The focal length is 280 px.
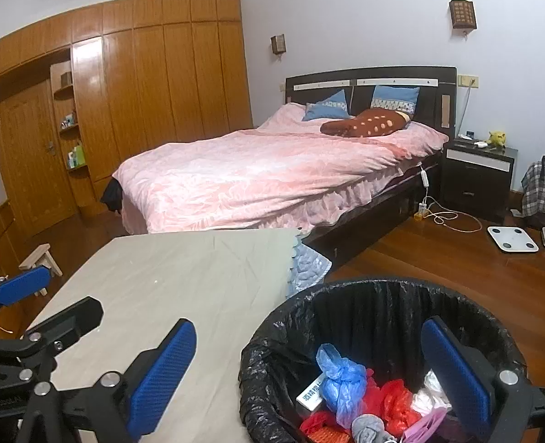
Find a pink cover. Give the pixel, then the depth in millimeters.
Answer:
(272, 175), 1073 millimeters

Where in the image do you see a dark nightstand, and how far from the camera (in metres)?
(477, 175), 1.424 metres

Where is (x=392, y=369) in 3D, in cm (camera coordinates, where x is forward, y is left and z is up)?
(37.6, -18.8, -23.7)

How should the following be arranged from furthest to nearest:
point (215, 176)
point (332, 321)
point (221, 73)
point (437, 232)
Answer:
point (221, 73)
point (437, 232)
point (215, 176)
point (332, 321)

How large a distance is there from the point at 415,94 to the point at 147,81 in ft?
9.49

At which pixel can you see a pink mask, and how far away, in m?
(422,428), 0.235 m

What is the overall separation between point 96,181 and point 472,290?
3.58 m

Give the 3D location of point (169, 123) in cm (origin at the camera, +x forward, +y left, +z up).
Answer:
(320.1, 131.4, 122.3)

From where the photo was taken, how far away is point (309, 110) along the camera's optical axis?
247.3 centimetres

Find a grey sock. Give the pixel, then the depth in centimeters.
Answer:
(368, 428), 28.1 centimeters

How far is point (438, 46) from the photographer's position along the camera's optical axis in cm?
158.1

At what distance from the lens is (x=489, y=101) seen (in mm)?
1440

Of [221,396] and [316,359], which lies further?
[316,359]

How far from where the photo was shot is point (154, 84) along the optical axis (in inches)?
114.67

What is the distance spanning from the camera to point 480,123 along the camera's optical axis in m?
1.57

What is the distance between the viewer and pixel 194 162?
4.711 ft

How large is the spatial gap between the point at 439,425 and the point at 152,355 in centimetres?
35.7

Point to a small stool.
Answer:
(41,261)

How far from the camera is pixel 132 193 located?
1131 millimetres

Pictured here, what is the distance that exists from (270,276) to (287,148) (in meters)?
1.11

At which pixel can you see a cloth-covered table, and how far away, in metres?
(190, 275), 0.538 metres

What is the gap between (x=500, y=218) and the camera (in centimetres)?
138.1

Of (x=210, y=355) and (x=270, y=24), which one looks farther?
(x=270, y=24)
